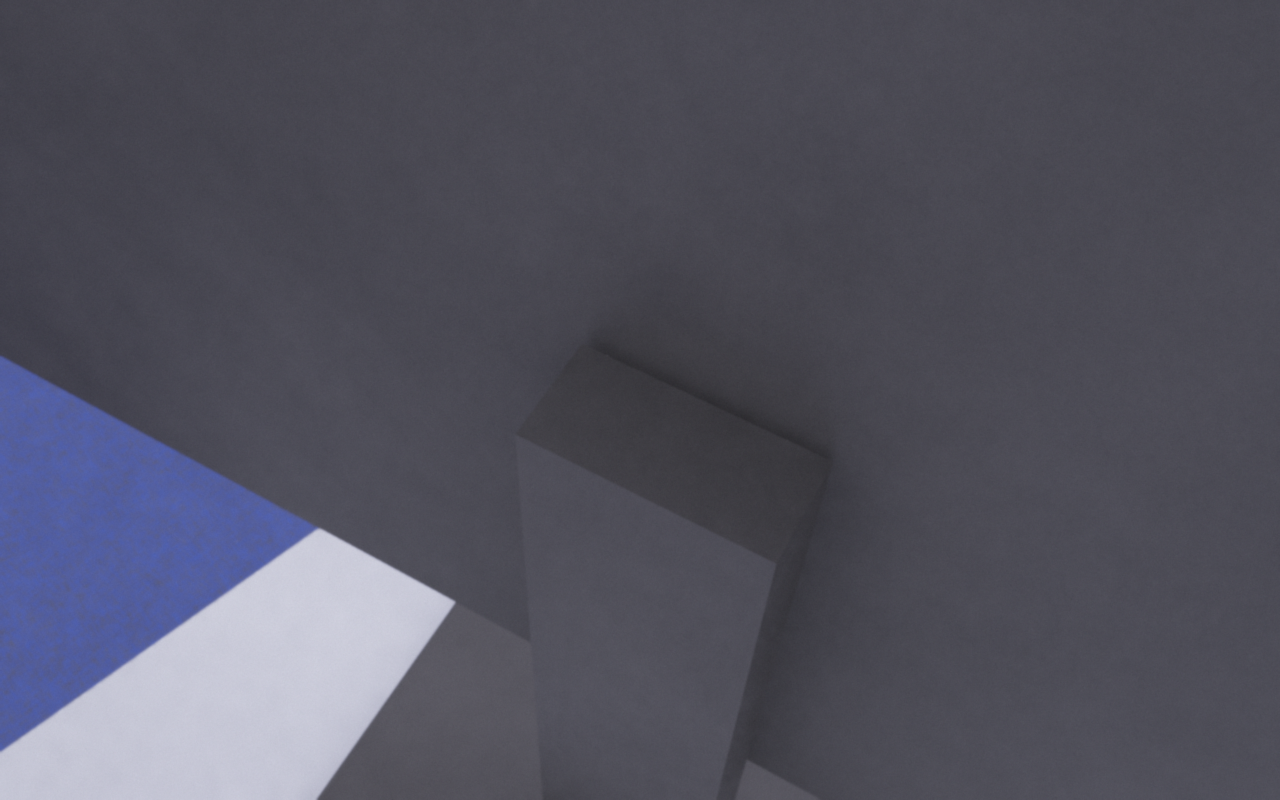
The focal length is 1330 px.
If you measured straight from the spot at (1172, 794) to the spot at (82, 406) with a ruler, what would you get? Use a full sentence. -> Measured point to point, the spot at (1172, 794) and the spot at (82, 406) are 56.8 inches apart.
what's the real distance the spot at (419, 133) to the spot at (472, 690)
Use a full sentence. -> The spot at (419, 133) and the spot at (472, 690) are 12.2 inches apart.
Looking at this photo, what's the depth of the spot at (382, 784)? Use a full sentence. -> The estimated depth of the spot at (382, 784) from the camera is 19.1 inches.
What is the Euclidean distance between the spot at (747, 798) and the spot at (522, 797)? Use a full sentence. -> Between the spot at (747, 798) and the spot at (522, 797), the distance is 3.2 inches.
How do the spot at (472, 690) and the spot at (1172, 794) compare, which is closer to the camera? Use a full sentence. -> Between the spot at (472, 690) and the spot at (1172, 794), the lens is nearest to the spot at (1172, 794).
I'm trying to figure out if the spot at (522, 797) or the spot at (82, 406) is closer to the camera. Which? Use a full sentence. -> For the spot at (522, 797) versus the spot at (82, 406), closer to the camera is the spot at (522, 797).
